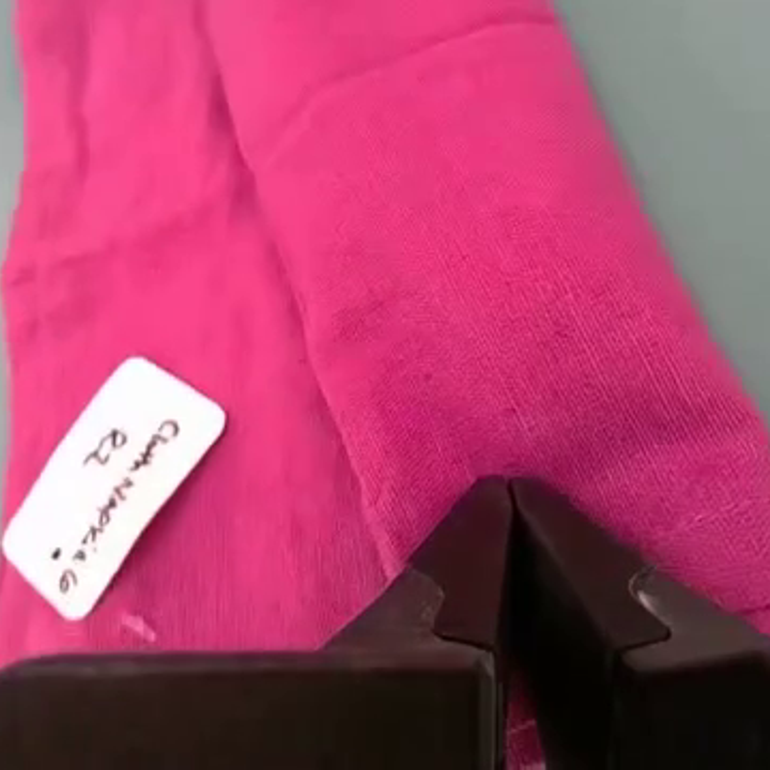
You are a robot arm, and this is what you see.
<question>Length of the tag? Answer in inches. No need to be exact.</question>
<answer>Around 2 inches long.</answer>
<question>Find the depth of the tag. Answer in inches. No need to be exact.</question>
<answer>Somewhere near 6 inches.</answer>
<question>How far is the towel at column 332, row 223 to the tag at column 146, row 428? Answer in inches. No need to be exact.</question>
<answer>I'd say 2 inches.</answer>
